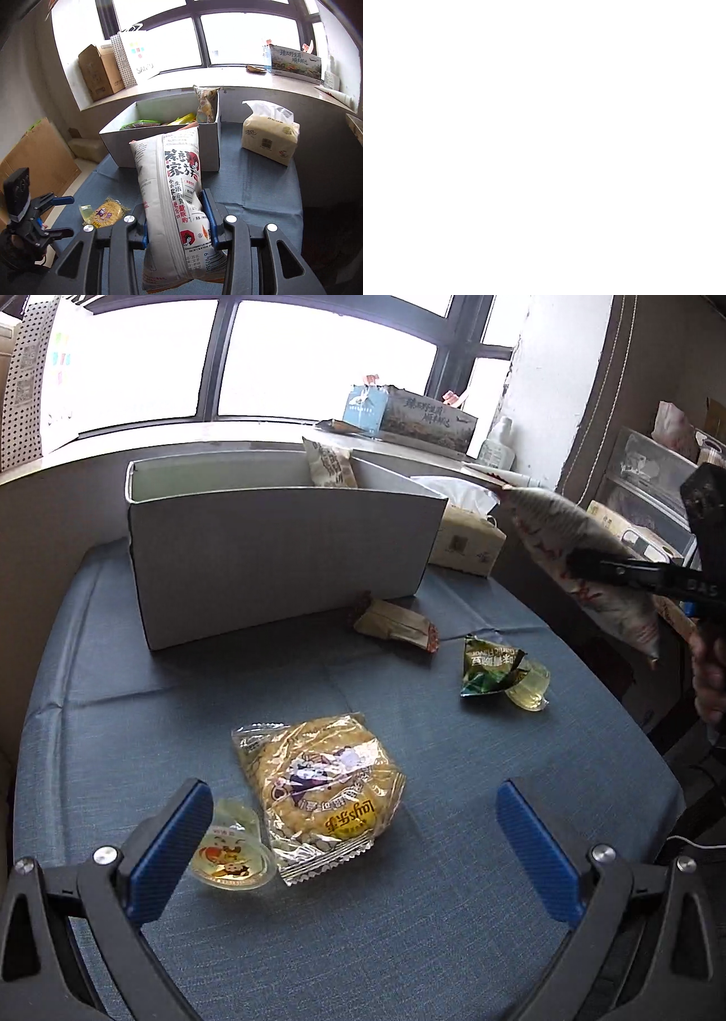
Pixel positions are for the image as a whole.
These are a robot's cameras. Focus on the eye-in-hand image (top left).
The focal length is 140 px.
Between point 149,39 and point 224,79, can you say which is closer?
point 224,79

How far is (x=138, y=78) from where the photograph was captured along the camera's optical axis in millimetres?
768

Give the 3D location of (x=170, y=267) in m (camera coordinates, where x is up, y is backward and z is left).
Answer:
(-0.066, -0.064, 0.005)

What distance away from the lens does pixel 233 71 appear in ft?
1.864

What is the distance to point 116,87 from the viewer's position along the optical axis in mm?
751

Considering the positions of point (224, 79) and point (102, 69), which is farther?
point (102, 69)

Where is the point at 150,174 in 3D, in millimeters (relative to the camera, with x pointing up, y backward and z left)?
(-12, -95, 20)

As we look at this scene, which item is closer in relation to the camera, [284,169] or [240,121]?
[284,169]

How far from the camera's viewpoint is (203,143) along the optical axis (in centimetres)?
25.6

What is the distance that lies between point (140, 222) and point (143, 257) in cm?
17.8

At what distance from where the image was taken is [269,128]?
24.9 centimetres

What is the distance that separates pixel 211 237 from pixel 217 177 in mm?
225

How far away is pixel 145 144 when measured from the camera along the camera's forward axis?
10.9cm

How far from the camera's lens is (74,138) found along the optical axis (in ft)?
3.516

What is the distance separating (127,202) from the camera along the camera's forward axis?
0.938 feet

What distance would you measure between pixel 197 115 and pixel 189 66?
74.9 cm

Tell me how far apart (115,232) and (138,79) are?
917mm
